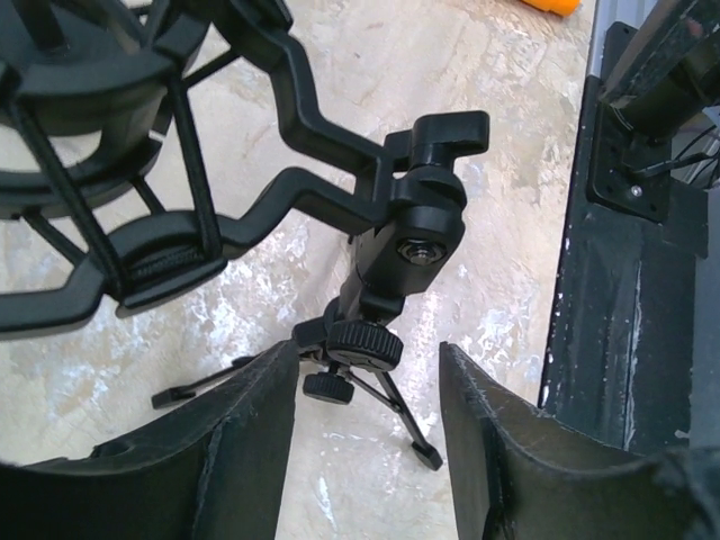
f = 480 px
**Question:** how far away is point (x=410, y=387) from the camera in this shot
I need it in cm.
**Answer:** 30cm

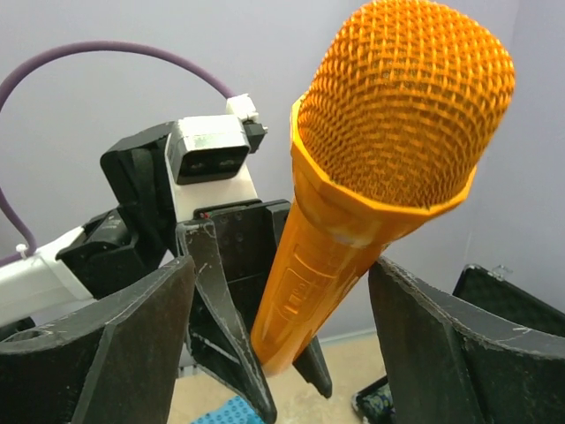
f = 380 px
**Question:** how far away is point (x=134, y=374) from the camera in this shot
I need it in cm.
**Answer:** 9cm

